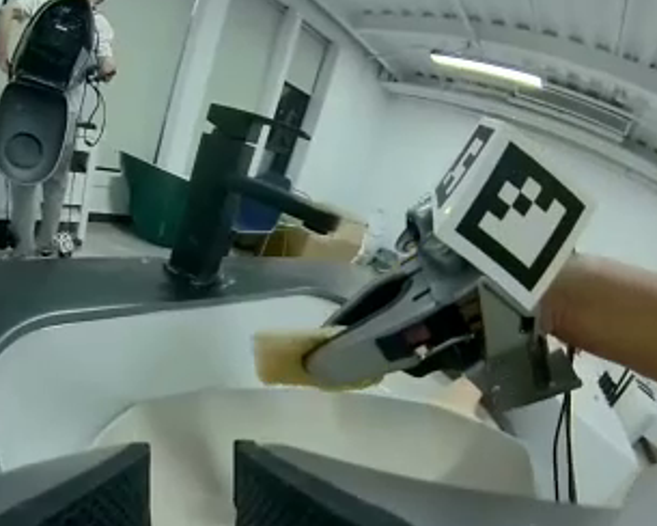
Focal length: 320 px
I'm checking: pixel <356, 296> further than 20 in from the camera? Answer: no
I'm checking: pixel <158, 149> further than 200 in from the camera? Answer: no
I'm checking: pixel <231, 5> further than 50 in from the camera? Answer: yes
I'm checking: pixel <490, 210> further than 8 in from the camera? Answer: no
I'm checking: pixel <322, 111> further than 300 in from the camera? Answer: no
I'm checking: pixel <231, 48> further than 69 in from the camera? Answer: yes
